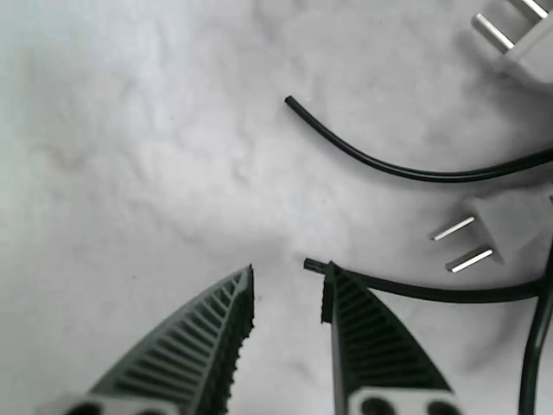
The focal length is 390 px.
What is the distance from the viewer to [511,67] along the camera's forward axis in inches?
4.54

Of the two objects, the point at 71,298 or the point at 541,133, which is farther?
the point at 71,298

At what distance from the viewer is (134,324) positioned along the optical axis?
146mm

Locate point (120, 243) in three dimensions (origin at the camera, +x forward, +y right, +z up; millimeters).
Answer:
(141, -53, -14)

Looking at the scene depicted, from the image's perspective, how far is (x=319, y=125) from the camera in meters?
0.122

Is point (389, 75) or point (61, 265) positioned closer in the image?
point (389, 75)

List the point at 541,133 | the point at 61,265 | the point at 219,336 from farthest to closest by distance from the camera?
the point at 61,265 → the point at 541,133 → the point at 219,336

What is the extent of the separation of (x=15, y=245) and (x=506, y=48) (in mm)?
177

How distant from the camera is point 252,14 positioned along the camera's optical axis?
0.401ft

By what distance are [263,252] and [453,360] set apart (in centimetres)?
7.3

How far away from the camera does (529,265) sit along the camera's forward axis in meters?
0.123

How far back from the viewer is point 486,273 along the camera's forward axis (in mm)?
125

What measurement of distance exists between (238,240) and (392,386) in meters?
0.069

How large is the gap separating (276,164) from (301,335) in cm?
6.0

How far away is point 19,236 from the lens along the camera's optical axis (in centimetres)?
14.6

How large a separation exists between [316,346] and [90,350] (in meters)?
0.086

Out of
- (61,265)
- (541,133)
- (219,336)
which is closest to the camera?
(219,336)

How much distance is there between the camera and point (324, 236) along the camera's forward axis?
0.131 m

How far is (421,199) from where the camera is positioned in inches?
4.91

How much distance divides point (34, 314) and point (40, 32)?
102 millimetres

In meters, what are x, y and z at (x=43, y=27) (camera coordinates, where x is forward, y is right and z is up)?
(0.132, -0.075, 0.059)

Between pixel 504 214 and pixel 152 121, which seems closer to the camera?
pixel 504 214

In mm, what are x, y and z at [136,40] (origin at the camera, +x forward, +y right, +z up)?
(128, -43, 53)
